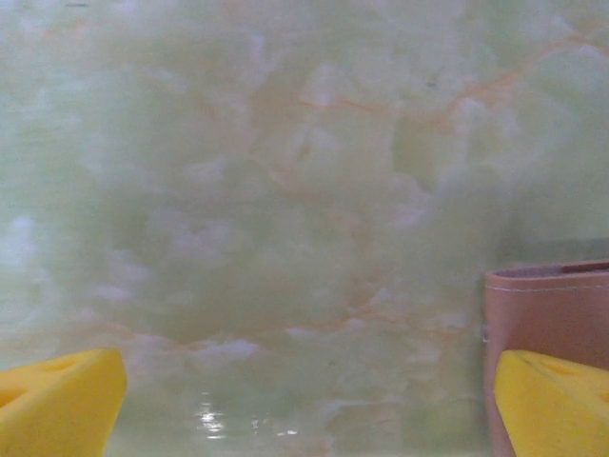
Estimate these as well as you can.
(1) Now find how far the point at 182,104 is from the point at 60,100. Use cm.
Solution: I'd say 3.3 centimetres.
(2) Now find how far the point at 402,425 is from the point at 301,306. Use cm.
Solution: I'd say 4.3 centimetres.
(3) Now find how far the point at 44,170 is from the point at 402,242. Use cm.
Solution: I'd say 10.0 centimetres.
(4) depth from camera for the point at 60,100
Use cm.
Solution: Depth: 10.0 centimetres.
